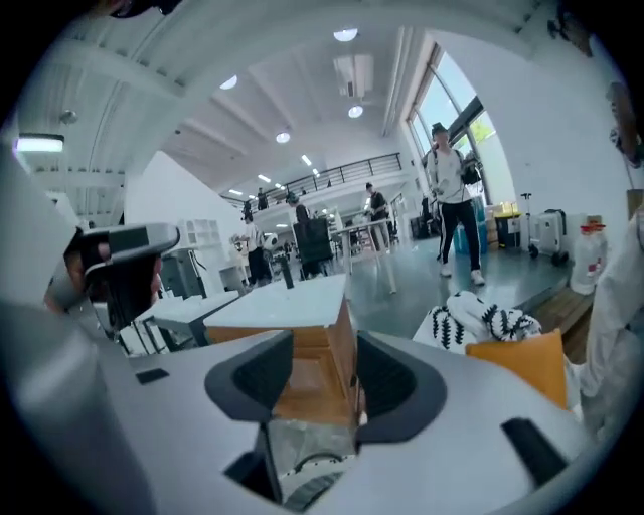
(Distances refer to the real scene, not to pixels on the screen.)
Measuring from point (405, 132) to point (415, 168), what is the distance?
1.446 meters

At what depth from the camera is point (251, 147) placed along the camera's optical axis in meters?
6.073

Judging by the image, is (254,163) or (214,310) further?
(254,163)

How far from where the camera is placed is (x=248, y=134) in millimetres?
5439

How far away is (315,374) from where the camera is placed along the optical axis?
1.511 ft

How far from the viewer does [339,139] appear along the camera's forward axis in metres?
5.675

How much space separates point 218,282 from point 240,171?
618.1 centimetres

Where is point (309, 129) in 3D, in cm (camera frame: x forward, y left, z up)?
(560.5, 70.4, 568.9)

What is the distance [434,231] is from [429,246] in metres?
1.858

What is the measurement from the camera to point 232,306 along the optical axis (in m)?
0.687

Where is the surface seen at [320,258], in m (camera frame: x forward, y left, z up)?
(2.270, 0.070, -0.023)

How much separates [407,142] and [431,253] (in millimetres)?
4841

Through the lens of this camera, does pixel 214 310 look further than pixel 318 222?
No

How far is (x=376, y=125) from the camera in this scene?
5159 mm

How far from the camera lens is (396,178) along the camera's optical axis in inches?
229.52

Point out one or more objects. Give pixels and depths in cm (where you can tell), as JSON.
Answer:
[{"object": "white-topped wooden cabinet", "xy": [303, 302], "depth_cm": 58.5}, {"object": "orange cushion", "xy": [523, 362]}, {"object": "black-and-white patterned garment", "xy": [483, 320]}]

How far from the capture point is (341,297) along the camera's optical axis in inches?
21.90

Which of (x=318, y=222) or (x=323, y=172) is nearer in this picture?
(x=318, y=222)
